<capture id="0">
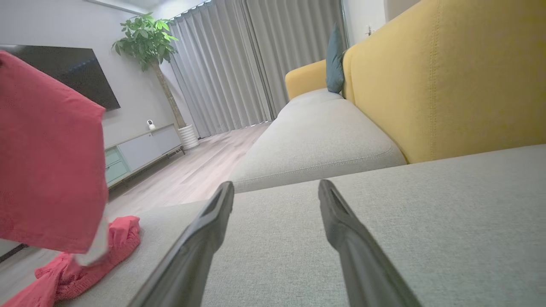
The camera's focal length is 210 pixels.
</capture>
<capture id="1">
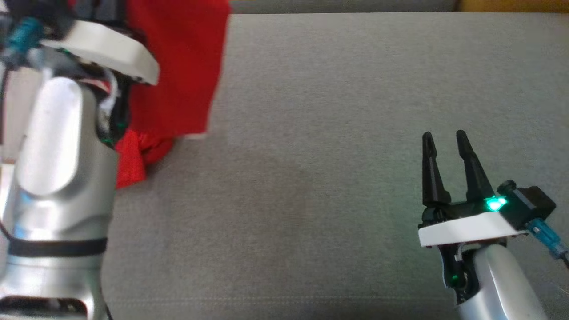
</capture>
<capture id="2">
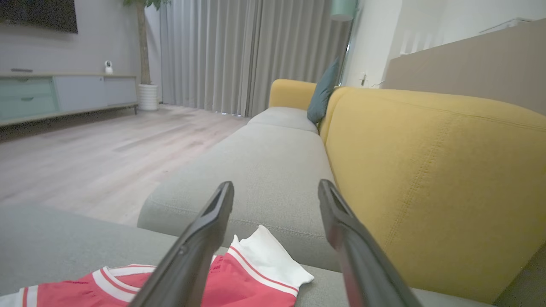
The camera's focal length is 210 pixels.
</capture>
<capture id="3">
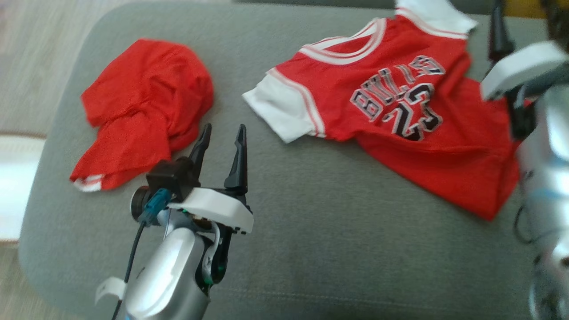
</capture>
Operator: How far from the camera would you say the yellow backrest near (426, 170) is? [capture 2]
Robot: Approximately 0.36 metres.
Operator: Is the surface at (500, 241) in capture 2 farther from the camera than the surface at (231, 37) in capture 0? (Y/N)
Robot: N.
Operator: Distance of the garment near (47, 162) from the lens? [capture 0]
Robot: Approximately 0.24 metres.
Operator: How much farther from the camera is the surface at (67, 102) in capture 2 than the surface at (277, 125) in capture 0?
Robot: 0.67 metres.
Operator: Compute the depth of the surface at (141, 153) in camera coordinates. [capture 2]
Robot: Approximately 1.62 metres.
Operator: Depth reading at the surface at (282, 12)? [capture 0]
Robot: Approximately 3.14 metres.
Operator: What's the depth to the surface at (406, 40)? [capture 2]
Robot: Approximately 1.34 metres.
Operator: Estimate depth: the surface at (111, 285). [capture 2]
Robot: Approximately 0.26 metres.
